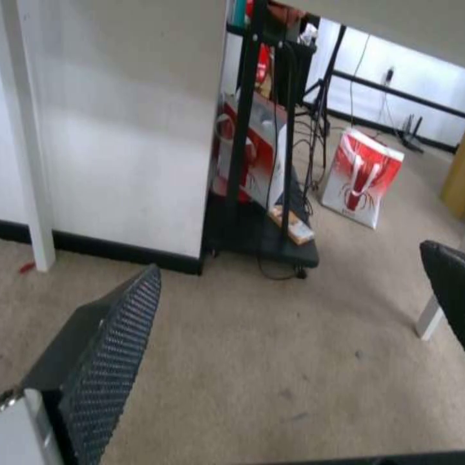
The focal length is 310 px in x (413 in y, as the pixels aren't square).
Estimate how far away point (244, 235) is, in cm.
107.7
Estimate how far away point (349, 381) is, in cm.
86.4
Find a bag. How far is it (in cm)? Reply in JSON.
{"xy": [364, 168], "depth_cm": 141.7}
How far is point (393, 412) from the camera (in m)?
0.830
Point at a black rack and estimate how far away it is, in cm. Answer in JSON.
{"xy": [241, 228], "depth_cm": 109.9}
